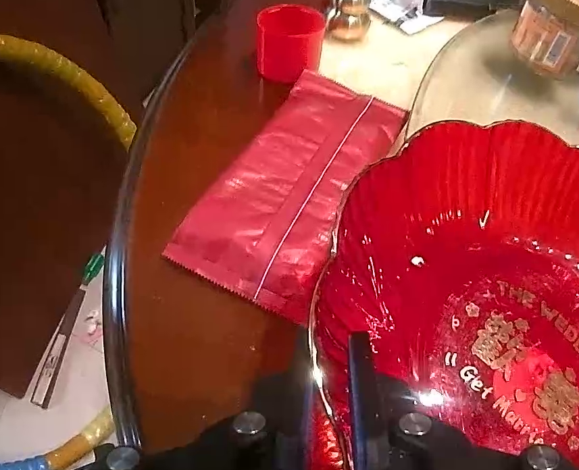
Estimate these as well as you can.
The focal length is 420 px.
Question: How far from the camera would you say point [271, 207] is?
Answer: Somewhere near 22.2 cm.

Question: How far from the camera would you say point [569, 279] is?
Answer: Somewhere near 16.7 cm.

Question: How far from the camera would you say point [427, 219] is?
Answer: Somewhere near 16.4 cm.

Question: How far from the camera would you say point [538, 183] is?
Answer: Somewhere near 16.8 cm.

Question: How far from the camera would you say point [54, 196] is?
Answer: Somewhere near 85.0 cm.

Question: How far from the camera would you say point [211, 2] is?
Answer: Somewhere near 145.8 cm.

